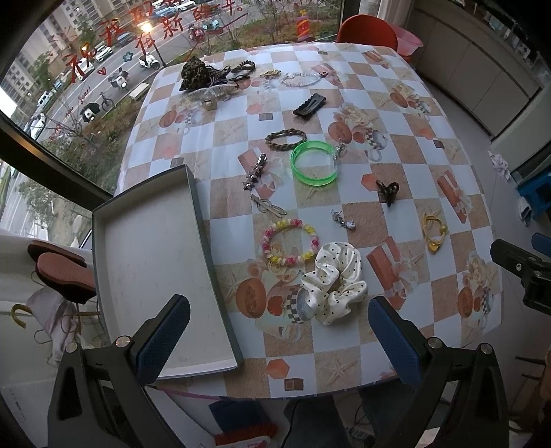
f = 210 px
The depth of point (x=381, y=142) is 12.5 inches.
A string stretched from point (x=172, y=313) to point (x=149, y=174) would measure 13.2 inches.
Point (x=313, y=85) and point (x=223, y=110) sit about 7.7 inches from each other.
Comparing point (x=175, y=105) with point (x=107, y=334), the object at greater depth is point (x=175, y=105).
The picture puts point (x=149, y=174) at a depth of 12.8 inches.
Point (x=223, y=110) is at a depth of 14.0 inches.
As the crow flies, point (x=107, y=334) to point (x=175, y=105) is 18.4 inches.
Seen from the camera, point (x=313, y=85) lies further off than point (x=172, y=313) by about 10.9 inches.
